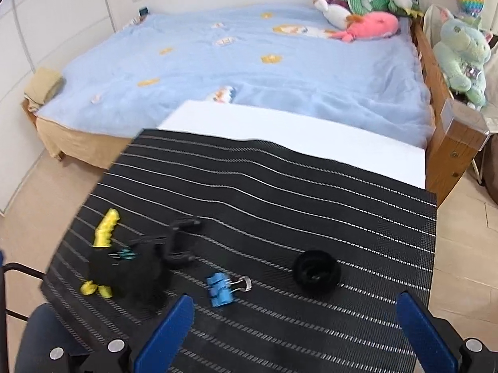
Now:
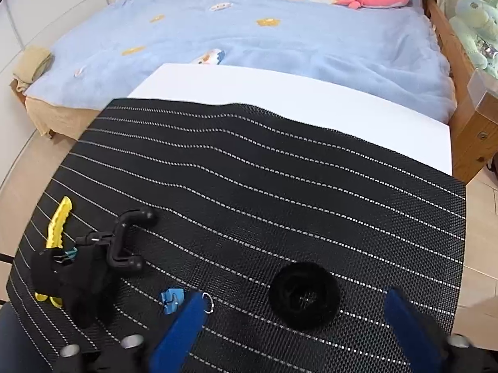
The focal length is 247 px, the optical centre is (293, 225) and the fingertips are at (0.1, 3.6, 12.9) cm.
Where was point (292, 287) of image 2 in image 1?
[308, 268]
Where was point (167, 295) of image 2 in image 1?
[212, 280]
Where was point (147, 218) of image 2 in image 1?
[193, 224]
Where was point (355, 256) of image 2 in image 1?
[353, 249]
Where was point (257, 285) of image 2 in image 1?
[281, 269]
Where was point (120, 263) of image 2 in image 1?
[174, 256]
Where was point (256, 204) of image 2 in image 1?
[278, 215]
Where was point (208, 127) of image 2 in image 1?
[235, 158]
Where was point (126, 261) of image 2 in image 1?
[179, 255]
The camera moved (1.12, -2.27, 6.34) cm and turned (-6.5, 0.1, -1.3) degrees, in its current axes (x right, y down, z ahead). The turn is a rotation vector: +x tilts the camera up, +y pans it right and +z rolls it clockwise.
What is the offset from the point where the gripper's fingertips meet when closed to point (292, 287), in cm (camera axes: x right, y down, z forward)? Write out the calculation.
Match in image 1: (308, 268)
Lens distortion: small
Corrected for the turn = (308, 268) rotated by (6.5, -0.1, 1.3) degrees = (307, 240)
Disparity in y = 240 − 287 = -47 px
Pixels from centre = 240 − 225 = 15 px
Depth = (focal length × move down − pixels from centre × move ahead) / disparity = (247 × (-2.27) − 15 × 6.34) / (-47) = (-560.69 − 95.1) / (-47) = -655.79 / (-47) = 14.0 cm
Right of the camera = (x − centre x) × depth / focal length = (292 − 293) × 14.0 / 247 = -0.1 cm
Down from the camera = (y − centre y) × depth / focal length = (287 − 225) × 14.0 / 247 = 3.5 cm
Offset = (right, down, depth) − fingertips = (-0.1, 3.5, 14.0) − (0.1, 3.6, 12.9) = (-0.2, -0.1, 1.1) cm
Between the fingers? maybe
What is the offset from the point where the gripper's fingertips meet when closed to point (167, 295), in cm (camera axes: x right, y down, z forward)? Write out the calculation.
Match in image 1: (212, 280)
Lens distortion: too large to triangulate
Estimated depth ≈ 13.5 cm
Right of the camera ≈ -7.8 cm
Down from the camera ≈ 4.4 cm
Offset = (right, down, depth) − fingertips = (-7.8, 4.4, 13.5) − (0.1, 3.6, 12.9) = (-7.9, 0.8, 0.6) cm
Between the fingers? no
